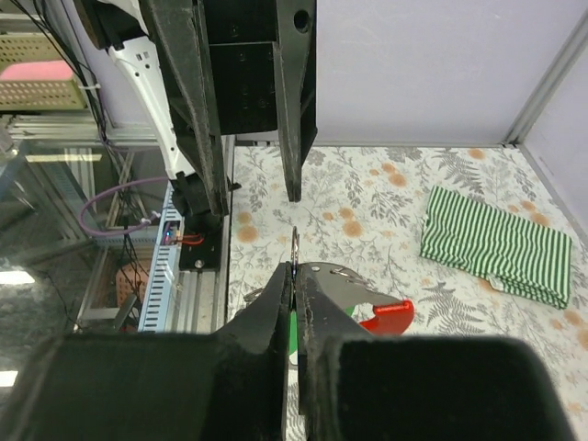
What's the distance to the surface at [154, 179] from the camera position?
Options: 40.2 centimetres | 73.9 centimetres
Answer:
73.9 centimetres
From the camera, how far is the surface at [400, 54]?
Options: 45.5 centimetres | 124.6 centimetres | 75.3 centimetres
Answer:
75.3 centimetres
Give the depth of the surface at [55, 67] relative to the camera.
Options: 10.0 centimetres | 42.1 centimetres | 20.5 centimetres | 86.5 centimetres
Answer:
86.5 centimetres
How far does the camera sit from the surface at [474, 240]?
Options: 68.5 centimetres | 114.8 centimetres
Answer:
68.5 centimetres
Who's farther from the camera here, the surface at [164, 56] or the surface at [177, 244]?
Options: the surface at [164, 56] | the surface at [177, 244]
Answer:
the surface at [177, 244]
Camera-to-surface at [370, 255] range?
Options: 66.0 centimetres | 141.1 centimetres
Answer:
66.0 centimetres
need distance the surface at [55, 67] to the surface at [474, 240]
Options: 168.2 centimetres | 103.1 centimetres
Answer:
103.1 centimetres
